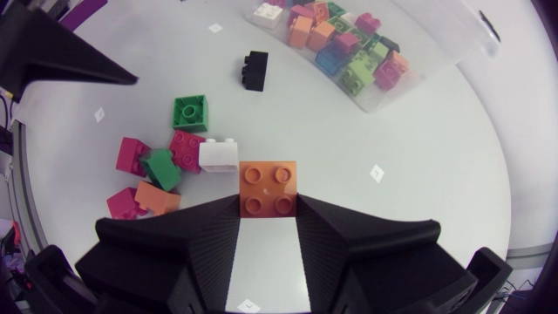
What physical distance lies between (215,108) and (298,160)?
101 mm

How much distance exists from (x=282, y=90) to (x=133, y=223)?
0.200m

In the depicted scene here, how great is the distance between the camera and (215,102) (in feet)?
0.665

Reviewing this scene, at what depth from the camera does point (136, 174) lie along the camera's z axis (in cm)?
15.2

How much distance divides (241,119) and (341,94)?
121 millimetres

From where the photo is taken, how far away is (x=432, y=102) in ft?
0.814

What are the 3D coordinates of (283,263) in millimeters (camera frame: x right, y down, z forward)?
(12, 109, 162)

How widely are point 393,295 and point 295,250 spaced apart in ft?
0.511

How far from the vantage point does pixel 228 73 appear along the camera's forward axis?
0.706 feet

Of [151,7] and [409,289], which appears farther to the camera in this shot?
[151,7]

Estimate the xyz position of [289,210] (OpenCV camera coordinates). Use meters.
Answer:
(0.009, 0.034, 0.101)

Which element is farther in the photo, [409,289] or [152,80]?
[152,80]

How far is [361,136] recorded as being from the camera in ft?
0.687

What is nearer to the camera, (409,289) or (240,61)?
(409,289)

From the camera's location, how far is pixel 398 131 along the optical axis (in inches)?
8.61

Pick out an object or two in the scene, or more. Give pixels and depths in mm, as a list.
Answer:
- orange brick (268, 187): 103 mm

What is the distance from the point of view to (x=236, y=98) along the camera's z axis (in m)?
0.206

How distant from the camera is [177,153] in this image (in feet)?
0.524
